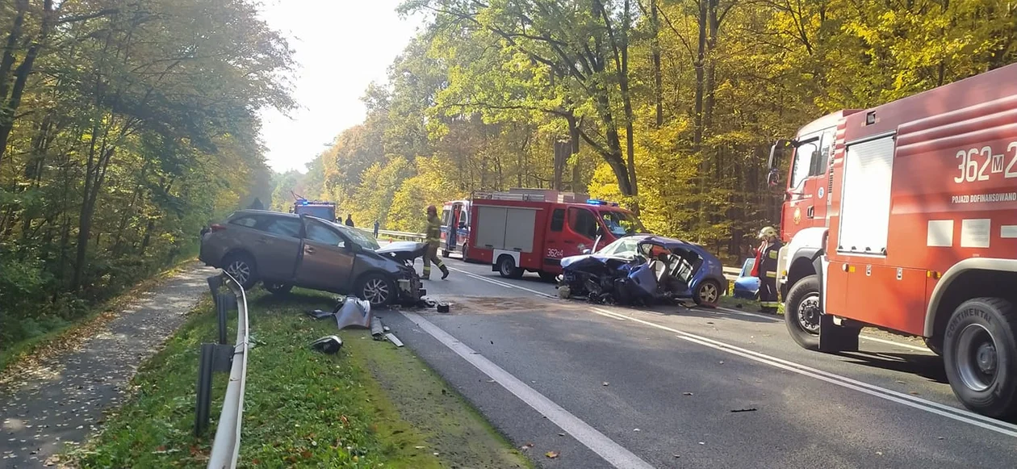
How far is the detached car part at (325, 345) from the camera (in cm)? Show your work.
Edge pixels: (311, 344), (343, 344)
True size ≈ 36.7 cm
Size in the image = 343 − 311 = 32 px
Focal length ≈ 740 px
Distance = focal length × true size / size in the image = 740 × 36.7 / 32 = 848.7 cm
